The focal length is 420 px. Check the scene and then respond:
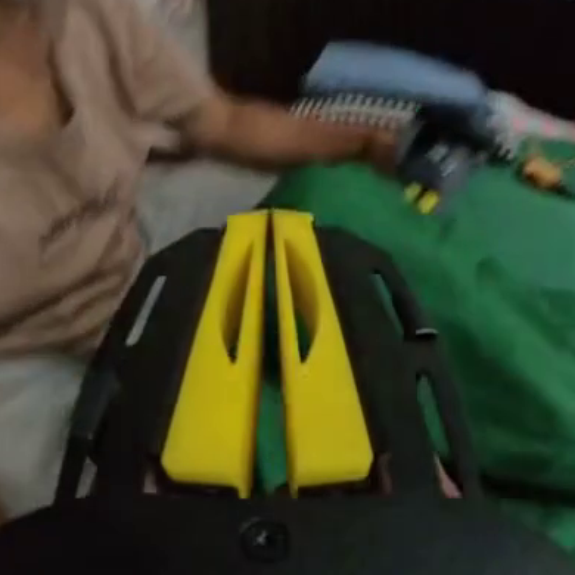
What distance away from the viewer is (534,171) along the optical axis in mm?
1127

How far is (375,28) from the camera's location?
5.065 ft

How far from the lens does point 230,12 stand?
156.5 centimetres

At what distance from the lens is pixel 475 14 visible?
4.709 feet

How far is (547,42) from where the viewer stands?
145.0 centimetres

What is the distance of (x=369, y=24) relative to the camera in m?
1.53

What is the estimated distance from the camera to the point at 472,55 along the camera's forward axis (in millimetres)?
1555

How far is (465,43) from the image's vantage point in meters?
1.53

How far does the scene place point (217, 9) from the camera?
156.1 cm

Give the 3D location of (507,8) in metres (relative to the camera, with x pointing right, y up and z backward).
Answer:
(0.984, 1.174, -1.390)
